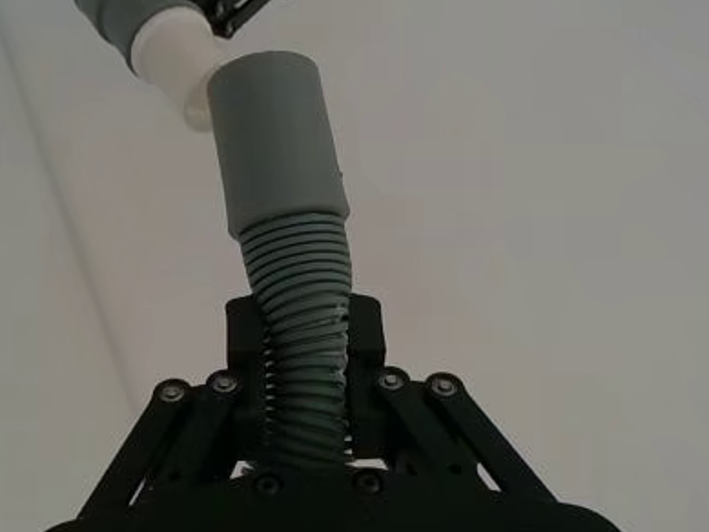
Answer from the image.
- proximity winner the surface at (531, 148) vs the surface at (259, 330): surface at (259, 330)
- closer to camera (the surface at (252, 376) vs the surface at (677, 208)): surface at (252, 376)
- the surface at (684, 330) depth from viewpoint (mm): 695
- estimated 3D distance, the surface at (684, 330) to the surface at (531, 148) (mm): 220
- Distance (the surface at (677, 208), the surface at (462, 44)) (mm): 268
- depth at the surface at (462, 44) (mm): 759
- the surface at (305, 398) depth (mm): 156
